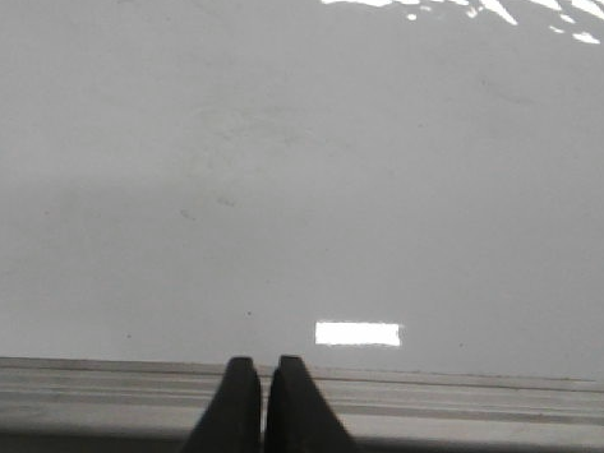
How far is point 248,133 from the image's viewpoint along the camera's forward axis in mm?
195

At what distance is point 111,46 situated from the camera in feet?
0.64

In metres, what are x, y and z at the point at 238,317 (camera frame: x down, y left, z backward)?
(0.028, 0.020, -0.191)

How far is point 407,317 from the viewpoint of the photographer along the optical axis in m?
0.19

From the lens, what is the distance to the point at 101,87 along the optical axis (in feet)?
0.64

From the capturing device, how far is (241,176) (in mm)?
194

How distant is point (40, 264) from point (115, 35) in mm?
76

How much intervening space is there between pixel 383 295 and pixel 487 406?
4.2 cm

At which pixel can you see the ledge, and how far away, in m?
[47, 394], 0.163 m

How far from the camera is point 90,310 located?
0.19 metres

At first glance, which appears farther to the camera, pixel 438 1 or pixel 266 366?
pixel 438 1

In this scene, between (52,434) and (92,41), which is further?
(92,41)

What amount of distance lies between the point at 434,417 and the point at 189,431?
0.224 feet

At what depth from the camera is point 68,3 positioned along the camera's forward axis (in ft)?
0.64

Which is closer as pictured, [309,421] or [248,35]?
[309,421]

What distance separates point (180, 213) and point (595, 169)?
126 mm

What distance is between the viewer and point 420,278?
193 mm

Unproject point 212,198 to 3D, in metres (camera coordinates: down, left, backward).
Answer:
(-0.009, 0.028, -0.193)
